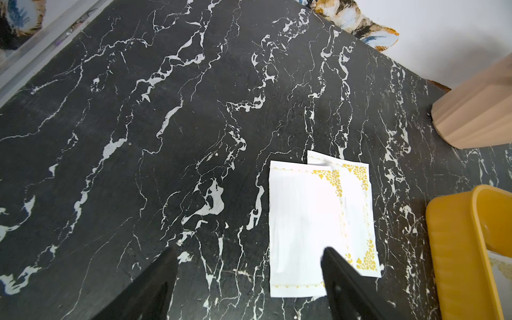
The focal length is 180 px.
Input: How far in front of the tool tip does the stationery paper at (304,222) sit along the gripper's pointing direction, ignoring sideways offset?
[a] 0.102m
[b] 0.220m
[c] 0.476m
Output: [a] 0.102m
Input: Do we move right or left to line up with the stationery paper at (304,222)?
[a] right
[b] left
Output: [a] right
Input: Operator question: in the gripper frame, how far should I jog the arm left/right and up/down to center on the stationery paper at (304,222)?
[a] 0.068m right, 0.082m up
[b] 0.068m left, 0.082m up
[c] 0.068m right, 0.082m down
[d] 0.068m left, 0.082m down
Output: [c] 0.068m right, 0.082m down
